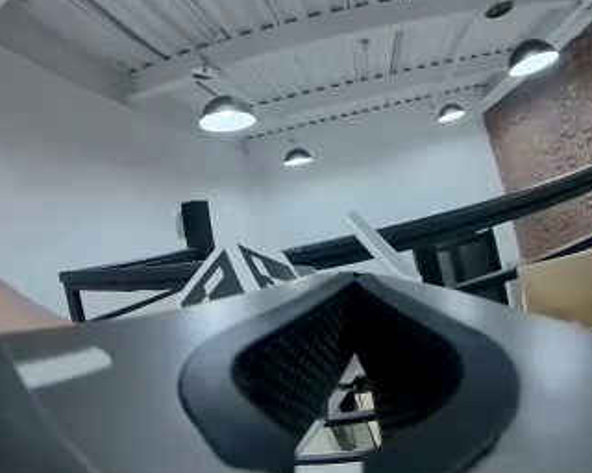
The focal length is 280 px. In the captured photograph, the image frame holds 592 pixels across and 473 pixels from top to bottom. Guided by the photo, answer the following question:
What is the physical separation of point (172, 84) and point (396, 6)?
2613 millimetres

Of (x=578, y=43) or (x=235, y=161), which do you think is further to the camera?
(x=235, y=161)

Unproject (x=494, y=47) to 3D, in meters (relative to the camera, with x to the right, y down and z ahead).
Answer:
(3.218, -2.901, 3.030)

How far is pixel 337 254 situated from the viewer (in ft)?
2.735

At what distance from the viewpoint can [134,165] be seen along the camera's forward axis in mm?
3175

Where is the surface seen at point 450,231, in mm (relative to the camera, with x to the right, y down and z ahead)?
(436, 9, 742)

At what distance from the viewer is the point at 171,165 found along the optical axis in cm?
381.5

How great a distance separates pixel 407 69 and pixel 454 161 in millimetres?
2364

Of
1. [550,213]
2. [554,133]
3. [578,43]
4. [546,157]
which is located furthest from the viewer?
[550,213]

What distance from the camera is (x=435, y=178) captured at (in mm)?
5172

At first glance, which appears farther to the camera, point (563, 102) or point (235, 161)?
point (235, 161)

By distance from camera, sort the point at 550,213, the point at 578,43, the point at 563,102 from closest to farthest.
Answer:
the point at 578,43 < the point at 563,102 < the point at 550,213

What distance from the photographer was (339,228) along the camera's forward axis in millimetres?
5860

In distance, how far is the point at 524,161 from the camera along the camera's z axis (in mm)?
4036

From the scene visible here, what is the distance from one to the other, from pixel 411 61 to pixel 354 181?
272.5 centimetres

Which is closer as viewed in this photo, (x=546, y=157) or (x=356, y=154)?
(x=546, y=157)

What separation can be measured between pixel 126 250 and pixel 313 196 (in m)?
3.723

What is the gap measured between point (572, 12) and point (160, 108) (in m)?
5.595

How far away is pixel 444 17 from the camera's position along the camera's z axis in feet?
6.221

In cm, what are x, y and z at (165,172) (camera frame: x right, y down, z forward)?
(-178.2, -76.1, 370.6)

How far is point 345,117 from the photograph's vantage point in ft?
18.158

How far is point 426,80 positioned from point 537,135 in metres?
2.227

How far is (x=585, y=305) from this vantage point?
34.0cm
